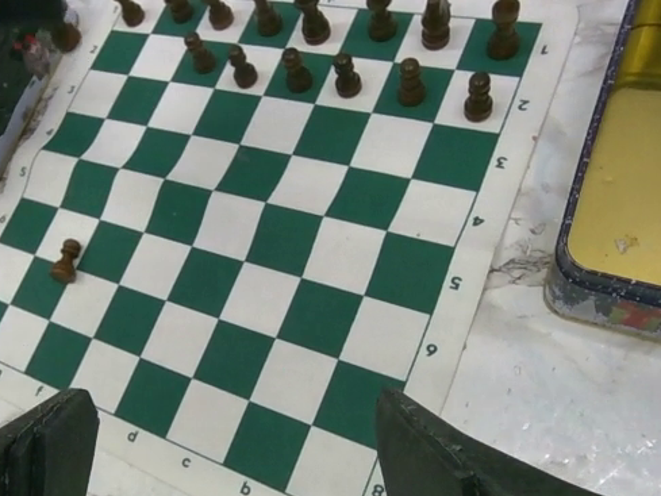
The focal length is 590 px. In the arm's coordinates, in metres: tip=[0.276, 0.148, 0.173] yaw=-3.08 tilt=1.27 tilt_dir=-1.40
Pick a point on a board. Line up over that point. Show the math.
Board: at (284, 216)
Spot straight below the gripper: (345, 478)
Gap right in the picture ≈ -0.026 m
Gap up in the picture ≈ 0.150 m
Picture right, in the arm's axes = (cos(yaw), sin(yaw)) = (cos(-3.08), sin(-3.08)) = (-0.998, -0.062)
Picture up, in the arm's axes = (-sin(yaw), cos(yaw)) = (0.062, -0.998)
Move = gap right × picture right + gap up × picture up = -0.026 × (-0.998, -0.062) + 0.150 × (0.062, -0.998) = (0.035, -0.148) m
Target = tip + move = (0.276, 0.148) + (0.035, -0.148) = (0.311, 0.000) m
Length of the move = √(0.035² + (-0.148)²) = 0.152 m
Lined up already (within 0.02 m)? 0.152 ≥ 0.02, so no
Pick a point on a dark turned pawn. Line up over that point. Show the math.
Dark turned pawn: at (411, 91)
Spot straight below the gripper: (345, 478)
Gap right in the picture ≈ 0.054 m
Gap up in the picture ≈ 0.210 m
Picture right, in the arm's axes = (cos(yaw), sin(yaw)) = (cos(-3.08), sin(-3.08)) = (-0.998, -0.062)
Picture up, in the arm's axes = (-sin(yaw), cos(yaw)) = (0.062, -0.998)
Move = gap right × picture right + gap up × picture up = 0.054 × (-0.998, -0.062) + 0.210 × (0.062, -0.998) = (-0.041, -0.213) m
Target = tip + move = (0.276, 0.148) + (-0.041, -0.213) = (0.235, -0.065) m
Length of the move = √((-0.041)² + (-0.213)²) = 0.217 m
Lined up already (within 0.02 m)? 0.217 ≥ 0.02, so no
